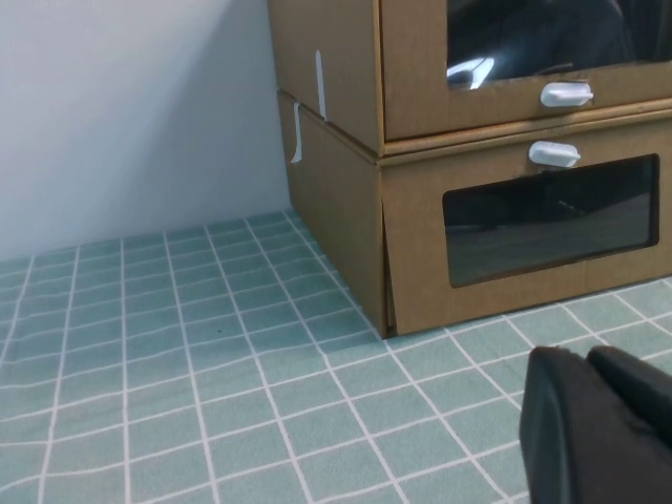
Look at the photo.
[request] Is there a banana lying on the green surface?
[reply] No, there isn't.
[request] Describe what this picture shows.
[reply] A brown cardboard-like cabinet with dark window panels and white handles stands on a green surface with a white grid, in front of a pale wall, with a dark gripper part at the lower right.
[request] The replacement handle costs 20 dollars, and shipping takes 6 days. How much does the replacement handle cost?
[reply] 20 dollars
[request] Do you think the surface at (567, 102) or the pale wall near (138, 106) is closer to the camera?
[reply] The surface at (567, 102), by the look of it.
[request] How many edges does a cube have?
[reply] 12 edges
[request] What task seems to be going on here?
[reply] Possibly opening or closing the brown cabinet
